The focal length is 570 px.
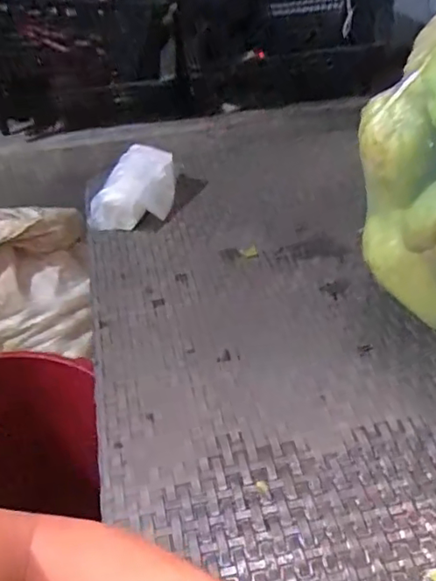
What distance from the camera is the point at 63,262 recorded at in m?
1.360

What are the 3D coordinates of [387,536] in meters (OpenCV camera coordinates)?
(0.119, 0.173, 0.388)

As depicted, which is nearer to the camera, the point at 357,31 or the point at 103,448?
the point at 103,448

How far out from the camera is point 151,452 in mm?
452

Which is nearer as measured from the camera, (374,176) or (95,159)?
(374,176)

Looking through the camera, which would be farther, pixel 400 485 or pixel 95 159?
pixel 95 159

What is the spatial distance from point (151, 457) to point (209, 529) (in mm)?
81

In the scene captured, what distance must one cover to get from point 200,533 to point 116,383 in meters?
0.169

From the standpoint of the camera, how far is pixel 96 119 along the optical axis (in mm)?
1869

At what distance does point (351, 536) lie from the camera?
389 mm

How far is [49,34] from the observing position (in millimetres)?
1580

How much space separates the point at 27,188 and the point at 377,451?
1.350 m

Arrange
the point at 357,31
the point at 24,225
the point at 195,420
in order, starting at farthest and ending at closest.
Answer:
the point at 357,31 > the point at 24,225 > the point at 195,420

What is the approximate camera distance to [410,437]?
0.451 m

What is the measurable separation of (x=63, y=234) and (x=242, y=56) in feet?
2.420

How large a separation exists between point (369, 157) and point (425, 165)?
0.169ft

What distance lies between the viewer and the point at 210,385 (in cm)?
50.2

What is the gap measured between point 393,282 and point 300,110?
1300 mm

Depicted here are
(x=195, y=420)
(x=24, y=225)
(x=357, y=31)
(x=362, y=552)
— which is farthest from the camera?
(x=357, y=31)

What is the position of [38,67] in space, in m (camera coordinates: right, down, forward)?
(-0.529, -0.650, 1.708)

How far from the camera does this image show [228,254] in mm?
654

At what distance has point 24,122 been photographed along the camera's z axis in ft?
5.802

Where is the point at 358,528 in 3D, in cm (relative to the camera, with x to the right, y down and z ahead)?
(10.0, 17.0, 39.4)
